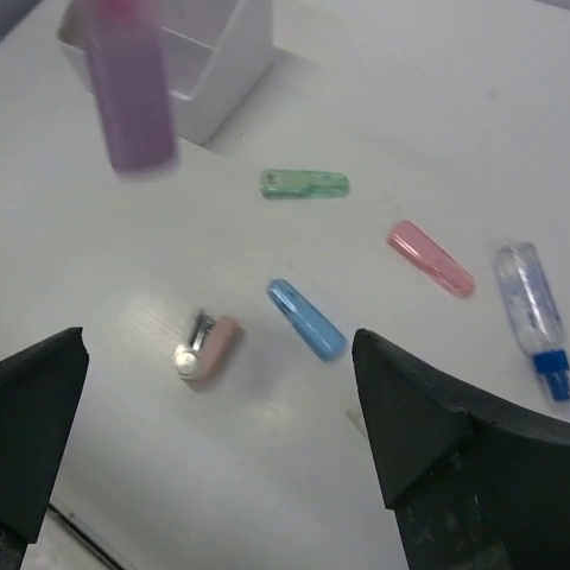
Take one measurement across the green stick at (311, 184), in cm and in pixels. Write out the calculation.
Physical size ≈ 8.8 cm
Edges: (259, 184), (349, 184)
Size in pixels = 349 - 259 = 90 px
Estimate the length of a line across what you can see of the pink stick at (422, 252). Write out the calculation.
Physical size ≈ 8.9 cm
Edges: (393, 227), (471, 294)
Size in pixels = √((471 - 393)² + (294 - 227)²) = 103 px
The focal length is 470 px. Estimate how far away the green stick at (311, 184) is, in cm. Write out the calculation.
Depth = focal length × physical size / size in pixels = 470 × 8.8 / 90 = 46.0 cm
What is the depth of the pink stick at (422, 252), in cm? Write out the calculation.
Depth = focal length × physical size / size in pixels = 470 × 8.9 / 103 = 40.6 cm
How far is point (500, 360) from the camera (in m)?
0.378
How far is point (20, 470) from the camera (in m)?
0.106
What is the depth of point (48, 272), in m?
0.467
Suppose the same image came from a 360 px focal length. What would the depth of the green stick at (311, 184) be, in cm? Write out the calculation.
Depth = focal length × physical size / size in pixels = 360 × 8.8 / 90 = 35.2 cm
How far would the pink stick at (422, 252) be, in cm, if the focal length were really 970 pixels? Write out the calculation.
Depth = focal length × physical size / size in pixels = 970 × 8.9 / 103 = 83.8 cm
